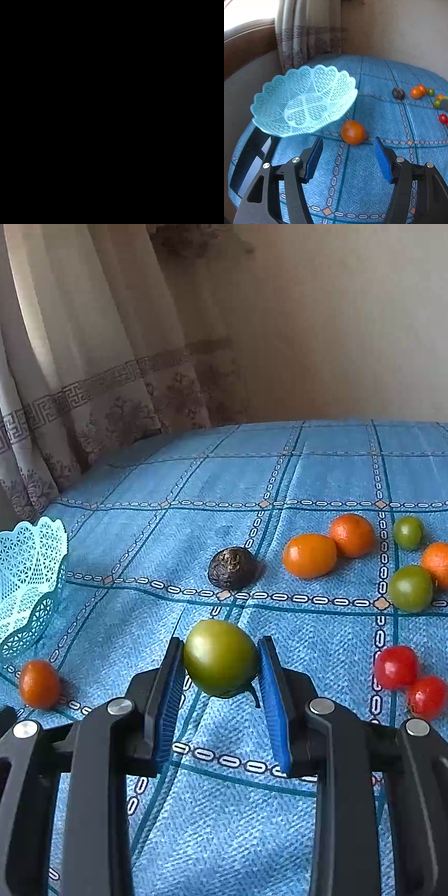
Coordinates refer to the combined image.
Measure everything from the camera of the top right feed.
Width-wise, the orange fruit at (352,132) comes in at 1.5 inches.
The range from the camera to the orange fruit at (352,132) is 6.1 inches.
